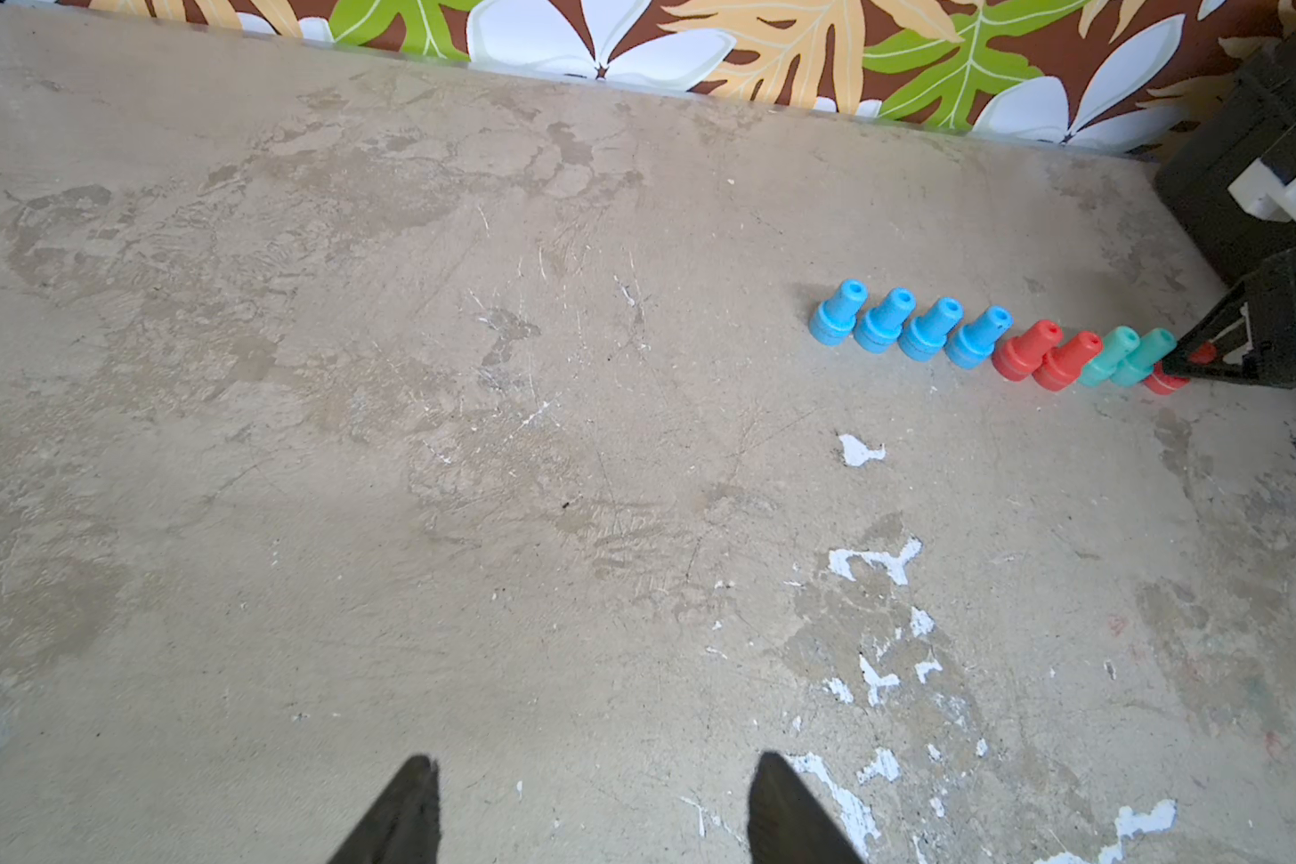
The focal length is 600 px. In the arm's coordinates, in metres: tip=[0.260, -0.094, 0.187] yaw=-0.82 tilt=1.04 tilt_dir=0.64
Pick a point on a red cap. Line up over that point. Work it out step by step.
Red cap: at (1020, 353)
Spot straight below the gripper: (518, 826)
Gap right in the picture ≈ 0.319 m
Gap up in the picture ≈ 0.259 m
Picture right, in the arm's axes = (cos(yaw), sin(yaw)) = (cos(-0.82), sin(-0.82)) = (0.682, -0.731)
Picture up, in the arm's axes = (-sin(yaw), cos(yaw)) = (0.731, 0.682)
Move = gap right * picture right + gap up * picture up = 0.319 * (0.682, -0.731) + 0.259 * (0.731, 0.682) = (0.407, -0.057) m
Goal = tip + move = (0.260, -0.094) + (0.407, -0.057) = (0.667, -0.151) m
Length of the move = sqrt(0.407^2 + (-0.057)^2) = 0.411 m
Lined up already (within 0.02 m)? 0.411 >= 0.02, so no
